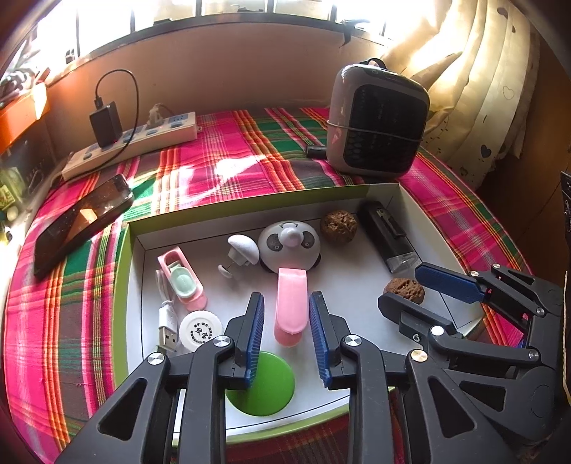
Would pixel x=107, y=177 be more than 0.16 m from the camera in this shot? Yes or no?
Yes.
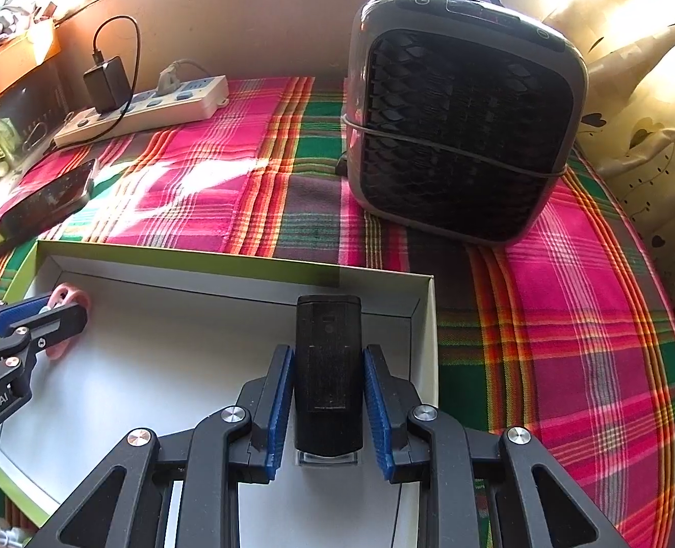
Would pixel x=320, y=69 be more than 0.81 m from the camera in this shot? Yes or no?
No.
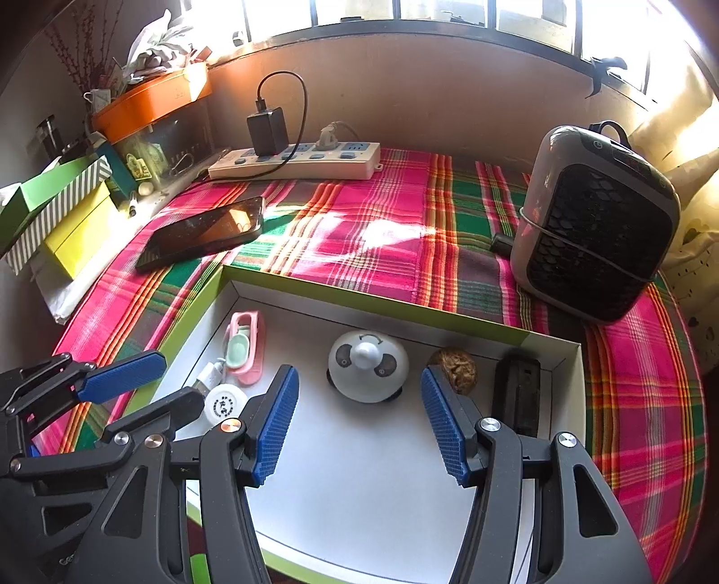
Would pixel x=337, y=460 be more than 0.3 m from the camera in this shot? Yes or no?
No.
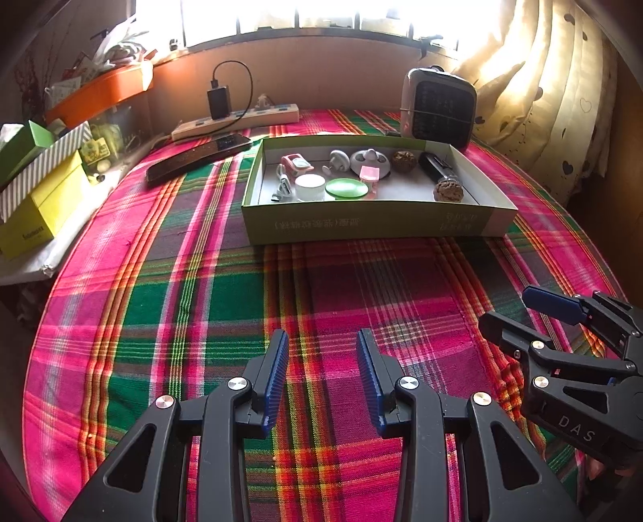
Would pixel x=153, y=135 be more than 0.31 m from the camera in this shot? Yes or no?
Yes.
